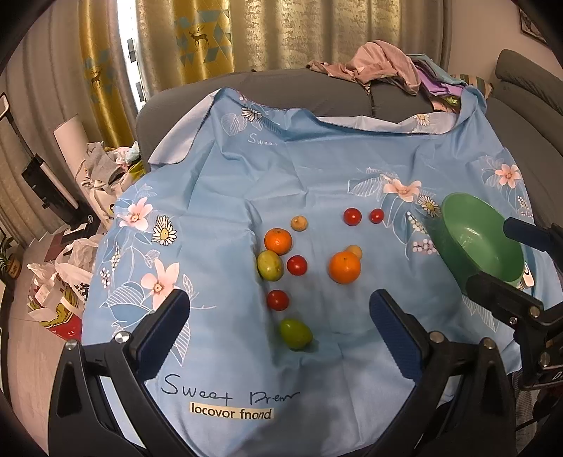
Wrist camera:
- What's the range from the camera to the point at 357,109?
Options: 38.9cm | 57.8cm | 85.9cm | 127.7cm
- 57.8cm
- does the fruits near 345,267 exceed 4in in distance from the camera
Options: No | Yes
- Yes
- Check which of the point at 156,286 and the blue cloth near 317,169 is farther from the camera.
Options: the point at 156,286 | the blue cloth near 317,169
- the blue cloth near 317,169
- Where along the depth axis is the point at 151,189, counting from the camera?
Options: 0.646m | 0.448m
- 0.448m
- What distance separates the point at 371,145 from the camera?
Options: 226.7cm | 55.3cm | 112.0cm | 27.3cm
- 55.3cm
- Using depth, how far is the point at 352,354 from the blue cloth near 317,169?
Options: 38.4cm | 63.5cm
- 38.4cm
